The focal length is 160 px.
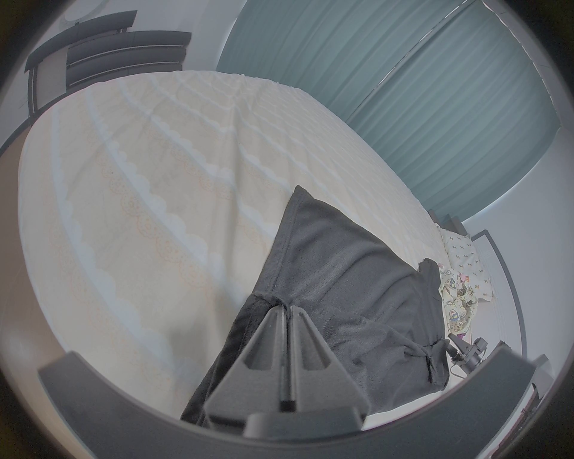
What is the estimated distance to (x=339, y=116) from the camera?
4.010ft

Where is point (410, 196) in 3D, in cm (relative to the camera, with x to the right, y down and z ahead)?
(83.6, -22.6, 86.6)

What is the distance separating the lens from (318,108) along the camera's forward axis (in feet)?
2.513

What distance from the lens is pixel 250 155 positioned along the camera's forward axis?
217 millimetres

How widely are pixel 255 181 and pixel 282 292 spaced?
0.460 feet

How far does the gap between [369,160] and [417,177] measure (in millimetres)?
1117

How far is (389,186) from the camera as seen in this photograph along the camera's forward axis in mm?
606

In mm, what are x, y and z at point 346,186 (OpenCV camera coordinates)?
(139, -101, 339)

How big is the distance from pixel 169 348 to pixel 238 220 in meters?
0.127

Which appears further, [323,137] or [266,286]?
[323,137]

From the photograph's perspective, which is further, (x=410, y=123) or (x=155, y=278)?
(x=410, y=123)

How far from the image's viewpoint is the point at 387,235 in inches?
13.30

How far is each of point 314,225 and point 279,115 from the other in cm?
35.8

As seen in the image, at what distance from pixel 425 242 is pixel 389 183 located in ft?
1.063

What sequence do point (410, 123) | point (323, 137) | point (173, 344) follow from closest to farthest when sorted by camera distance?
point (173, 344)
point (323, 137)
point (410, 123)

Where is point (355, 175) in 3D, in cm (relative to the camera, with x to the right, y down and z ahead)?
(20.1, -15.7, 41.7)

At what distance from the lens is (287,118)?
38.9 cm

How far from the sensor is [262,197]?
0.620 ft

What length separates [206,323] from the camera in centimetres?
9.7

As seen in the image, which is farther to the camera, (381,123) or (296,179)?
(381,123)

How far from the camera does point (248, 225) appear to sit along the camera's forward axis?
0.160m

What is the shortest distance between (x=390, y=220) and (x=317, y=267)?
360 mm

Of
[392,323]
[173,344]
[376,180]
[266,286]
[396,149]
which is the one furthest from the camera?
[396,149]
